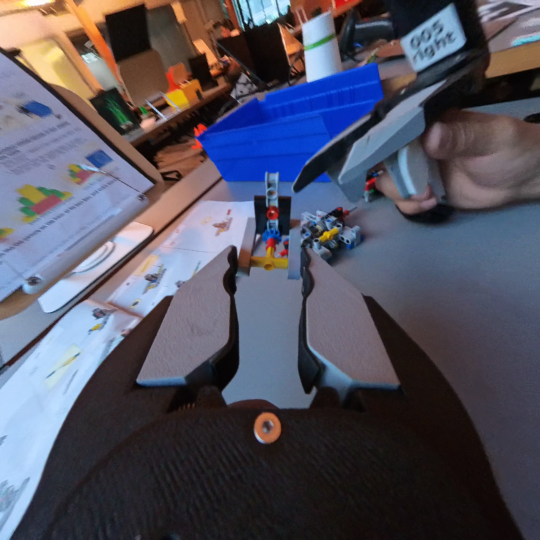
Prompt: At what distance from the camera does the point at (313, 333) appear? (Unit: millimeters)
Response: 76 millimeters.

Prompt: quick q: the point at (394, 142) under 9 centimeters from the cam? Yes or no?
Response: No.

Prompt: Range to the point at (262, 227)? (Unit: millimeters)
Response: 155 millimeters.

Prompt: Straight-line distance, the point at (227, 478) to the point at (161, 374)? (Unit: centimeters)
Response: 3.3 centimeters.

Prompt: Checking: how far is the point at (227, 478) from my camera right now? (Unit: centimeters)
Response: 4.3 centimeters.

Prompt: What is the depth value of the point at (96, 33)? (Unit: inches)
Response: 179.7 inches.

